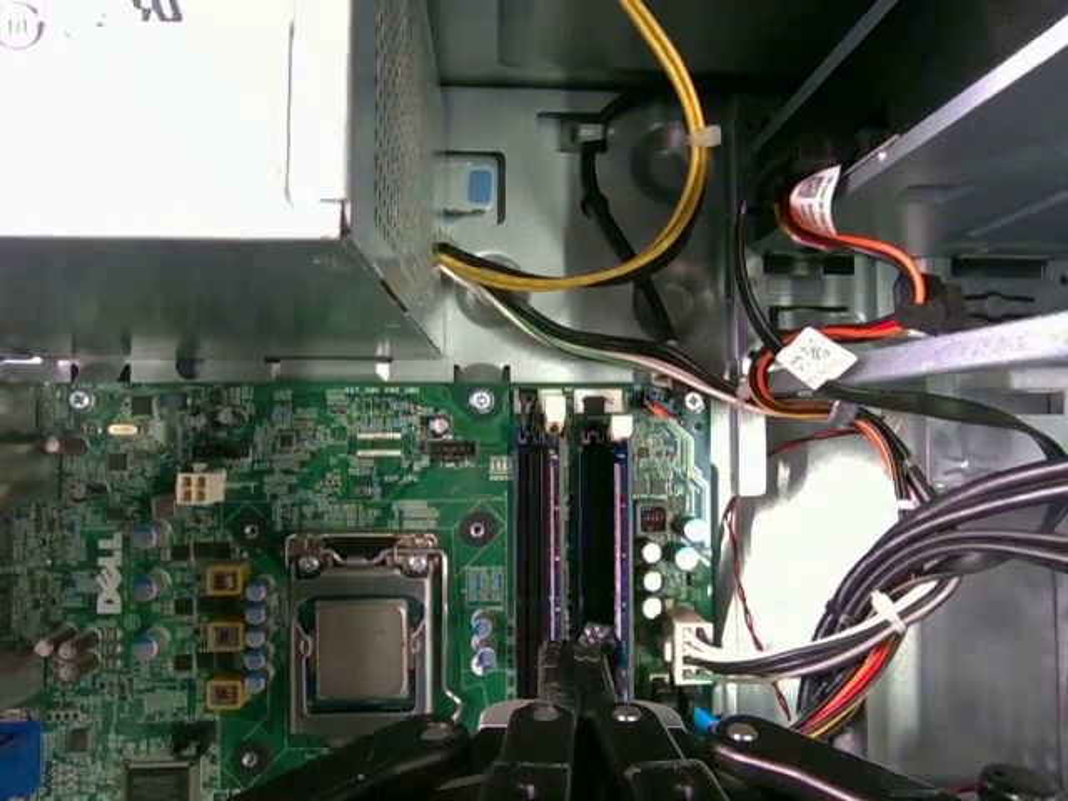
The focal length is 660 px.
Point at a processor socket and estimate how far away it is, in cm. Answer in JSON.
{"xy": [362, 646], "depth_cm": 21.5}
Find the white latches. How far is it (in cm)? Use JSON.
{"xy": [621, 428], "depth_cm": 20.7}
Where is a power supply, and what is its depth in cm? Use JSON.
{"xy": [167, 115], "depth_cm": 8.2}
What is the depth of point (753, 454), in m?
0.235
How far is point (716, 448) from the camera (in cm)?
23.7
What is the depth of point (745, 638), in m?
0.238
